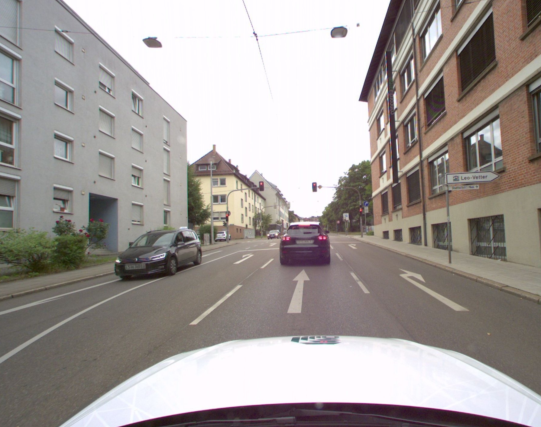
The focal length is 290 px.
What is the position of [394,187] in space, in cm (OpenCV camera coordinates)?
(1019, -205, 2275)

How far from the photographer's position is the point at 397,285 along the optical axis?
6887 millimetres

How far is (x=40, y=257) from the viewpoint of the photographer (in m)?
12.8

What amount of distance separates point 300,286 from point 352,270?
8.84 feet

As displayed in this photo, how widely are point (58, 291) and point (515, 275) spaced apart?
12872mm

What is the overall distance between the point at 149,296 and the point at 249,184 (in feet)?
209

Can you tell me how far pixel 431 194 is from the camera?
15.3 metres

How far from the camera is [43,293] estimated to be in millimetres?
9269

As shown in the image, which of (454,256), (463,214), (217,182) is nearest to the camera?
(454,256)

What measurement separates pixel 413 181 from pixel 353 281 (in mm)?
13615

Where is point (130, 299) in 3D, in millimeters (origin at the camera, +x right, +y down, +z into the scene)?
(-3143, 1961, 7201)

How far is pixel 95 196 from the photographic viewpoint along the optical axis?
20018 millimetres

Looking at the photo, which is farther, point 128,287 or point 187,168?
point 187,168

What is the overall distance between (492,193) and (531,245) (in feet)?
8.09

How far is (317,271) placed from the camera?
373 inches

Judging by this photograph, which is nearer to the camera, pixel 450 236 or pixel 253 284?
pixel 253 284

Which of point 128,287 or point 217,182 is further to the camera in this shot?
point 217,182

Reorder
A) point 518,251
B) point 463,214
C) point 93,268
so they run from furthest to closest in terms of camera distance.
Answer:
1. point 93,268
2. point 463,214
3. point 518,251

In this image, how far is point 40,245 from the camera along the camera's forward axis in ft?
40.8

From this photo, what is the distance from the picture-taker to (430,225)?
600 inches

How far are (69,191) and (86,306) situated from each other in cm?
1283

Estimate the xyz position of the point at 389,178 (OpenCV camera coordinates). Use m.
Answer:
(10.21, -2.91, 23.85)

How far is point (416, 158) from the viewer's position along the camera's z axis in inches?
677
